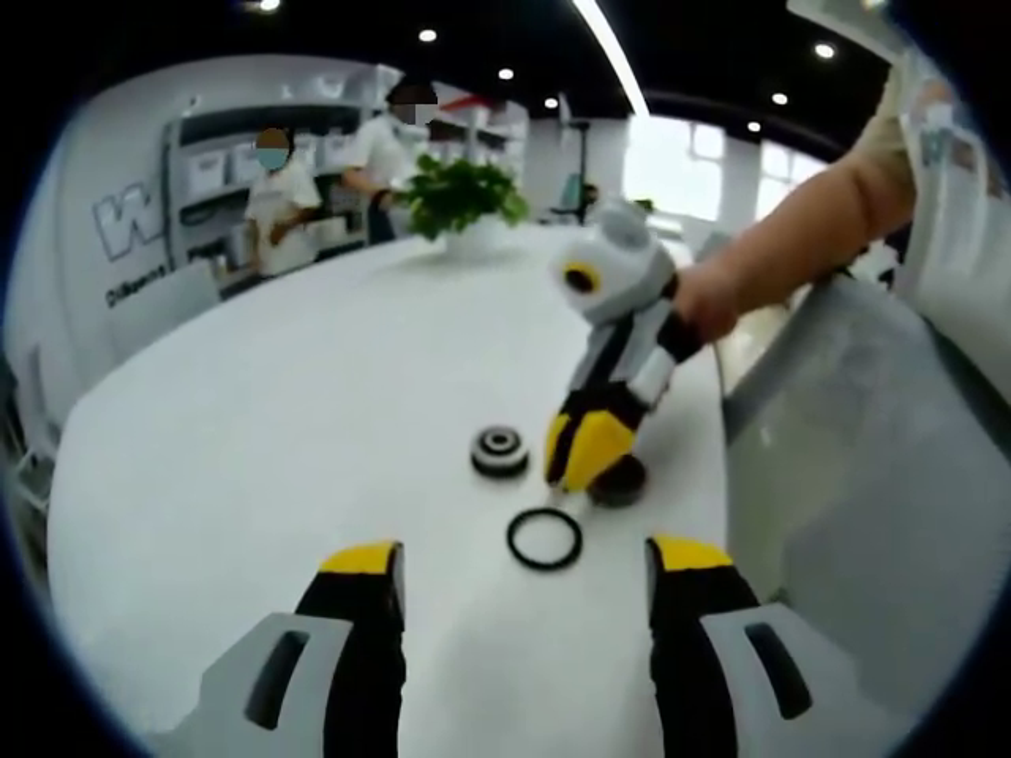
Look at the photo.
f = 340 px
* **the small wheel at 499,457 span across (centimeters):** 4.0
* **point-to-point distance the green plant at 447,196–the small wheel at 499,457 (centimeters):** 72.4
